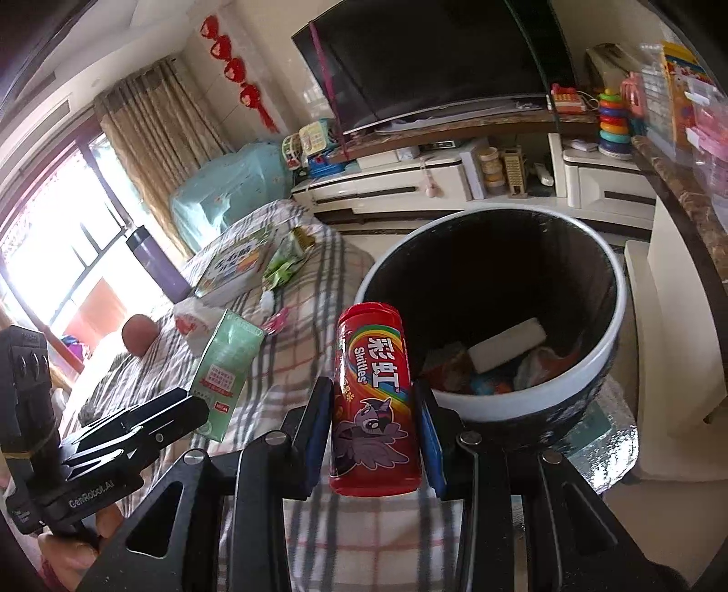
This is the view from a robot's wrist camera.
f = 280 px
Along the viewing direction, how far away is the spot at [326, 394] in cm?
10.3 cm or so.
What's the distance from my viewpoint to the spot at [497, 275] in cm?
It's about 26.2 cm away.
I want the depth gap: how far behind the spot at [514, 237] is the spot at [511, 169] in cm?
That's about 63.3 cm.
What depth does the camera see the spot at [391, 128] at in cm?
Somewhere near 109.2 cm.
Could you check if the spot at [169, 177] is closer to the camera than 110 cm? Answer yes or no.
no
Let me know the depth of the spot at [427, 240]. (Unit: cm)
I'd estimate 25.6 cm.
